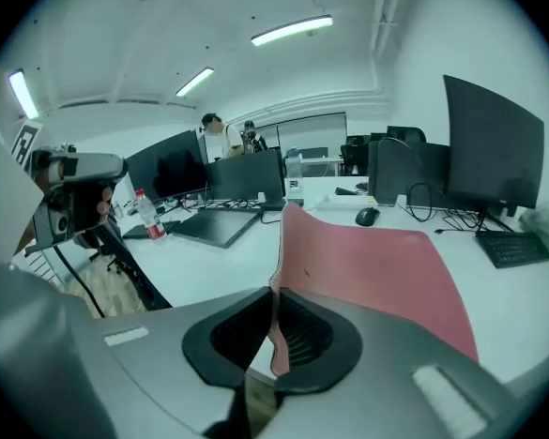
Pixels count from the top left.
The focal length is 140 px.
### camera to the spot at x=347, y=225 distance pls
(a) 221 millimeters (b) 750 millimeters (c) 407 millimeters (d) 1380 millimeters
(c)

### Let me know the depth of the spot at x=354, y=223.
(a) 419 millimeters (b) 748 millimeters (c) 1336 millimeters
(a)

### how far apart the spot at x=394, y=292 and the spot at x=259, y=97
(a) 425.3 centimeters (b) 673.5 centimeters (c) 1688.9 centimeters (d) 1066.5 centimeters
(a)

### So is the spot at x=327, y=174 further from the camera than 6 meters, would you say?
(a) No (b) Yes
(a)

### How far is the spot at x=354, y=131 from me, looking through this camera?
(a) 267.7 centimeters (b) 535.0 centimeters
(a)

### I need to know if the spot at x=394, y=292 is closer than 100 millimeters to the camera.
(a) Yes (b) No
(b)

